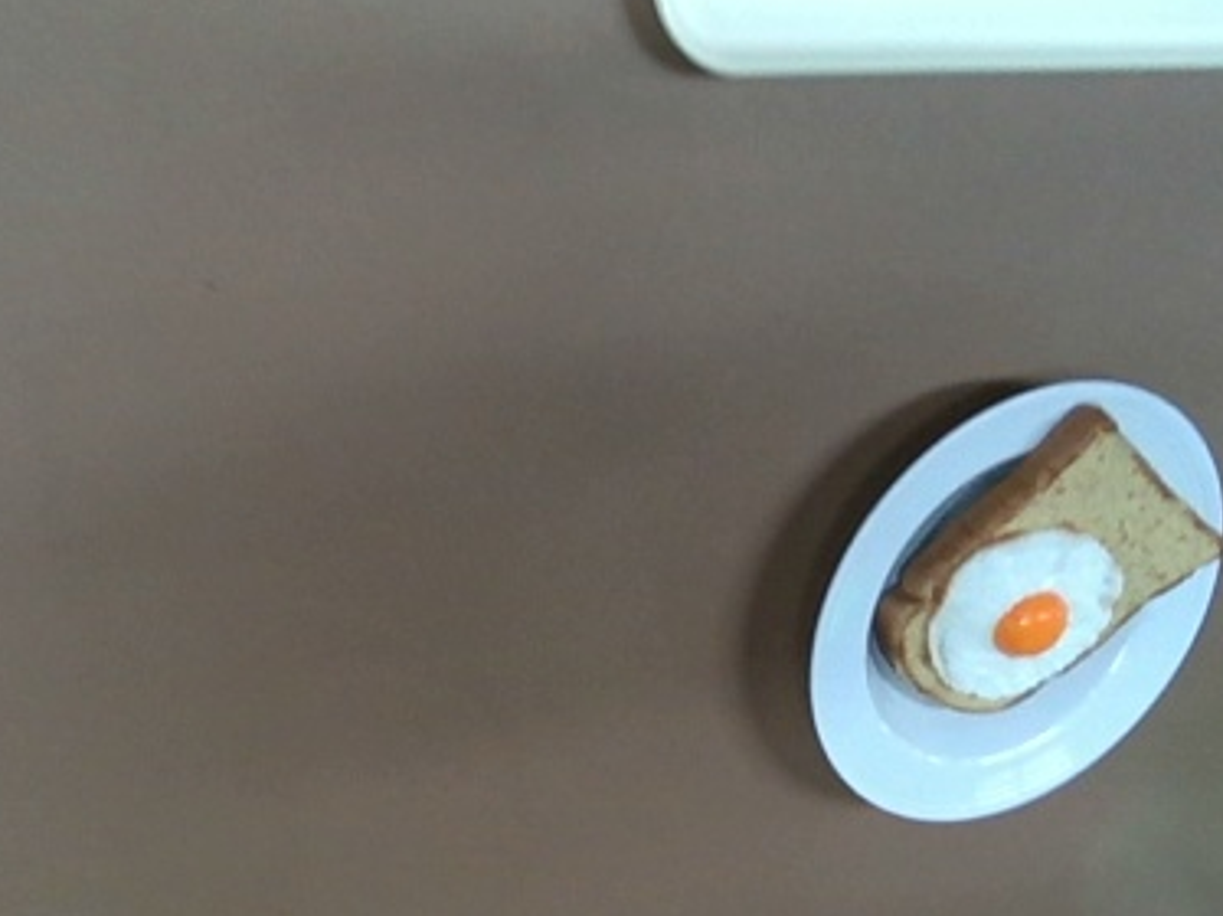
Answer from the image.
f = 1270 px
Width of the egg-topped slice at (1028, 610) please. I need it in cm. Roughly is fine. Roughly 9 centimetres.
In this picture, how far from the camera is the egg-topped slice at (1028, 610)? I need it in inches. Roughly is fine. The egg-topped slice at (1028, 610) sits about 22 inches away.
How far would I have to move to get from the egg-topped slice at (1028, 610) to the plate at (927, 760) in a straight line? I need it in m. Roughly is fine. I'd say 0.09 metres.
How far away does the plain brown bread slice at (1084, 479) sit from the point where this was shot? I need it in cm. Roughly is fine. Looks like 53 centimetres.
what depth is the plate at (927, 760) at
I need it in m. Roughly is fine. I'd estimate 0.60 metres.
